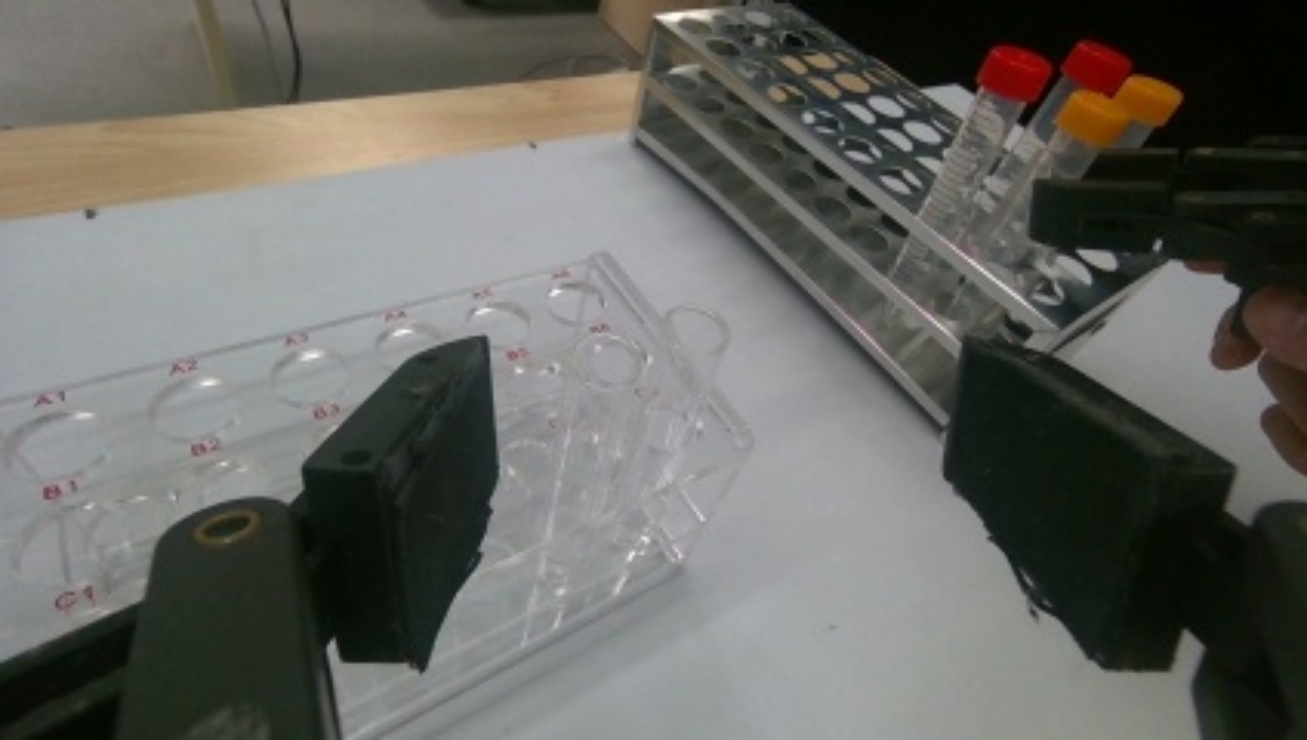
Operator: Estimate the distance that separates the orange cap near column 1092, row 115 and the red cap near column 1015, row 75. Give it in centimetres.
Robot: 3.3 centimeters
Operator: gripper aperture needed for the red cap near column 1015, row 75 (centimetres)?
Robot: 2.1 centimeters
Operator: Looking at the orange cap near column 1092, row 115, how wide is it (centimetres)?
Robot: 1.9 centimeters
